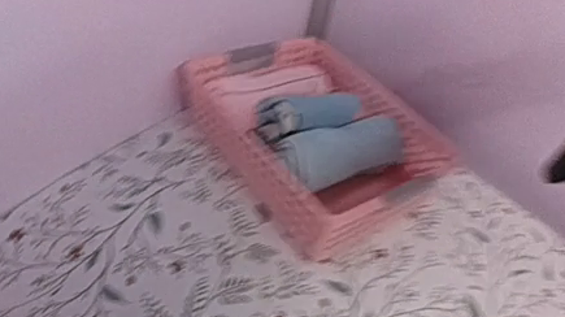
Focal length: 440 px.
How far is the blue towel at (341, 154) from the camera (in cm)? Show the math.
Physical size ≈ 6.0 cm
Opposite edges: (332, 128), (349, 177)
Size in pixels = √((349 - 332)² + (177 - 128)²) = 52 px
Distance from the camera = focal length · physical size / size in pixels = 440 · 6.0 / 52 = 50.8 cm
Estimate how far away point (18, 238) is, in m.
0.41
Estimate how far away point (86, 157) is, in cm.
48.8
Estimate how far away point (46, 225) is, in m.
0.43
